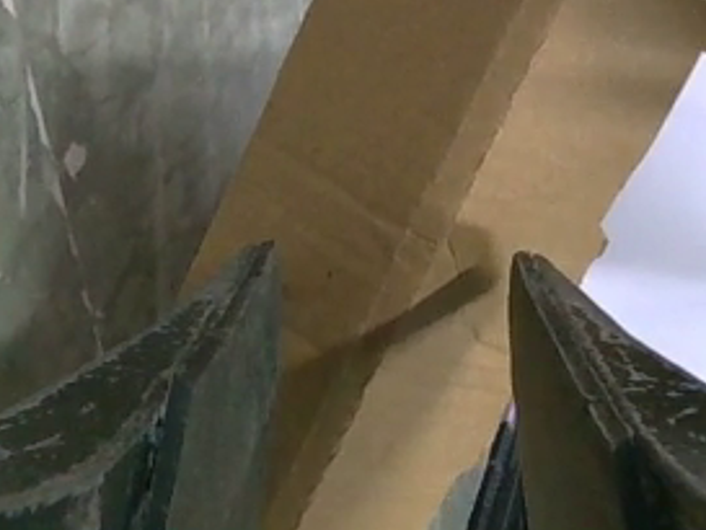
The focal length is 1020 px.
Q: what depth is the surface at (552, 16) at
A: That's 145 millimeters.
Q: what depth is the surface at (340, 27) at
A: That's 157 millimeters.
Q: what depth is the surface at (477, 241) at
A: That's 160 millimeters.
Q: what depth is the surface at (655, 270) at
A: That's 854 millimeters.
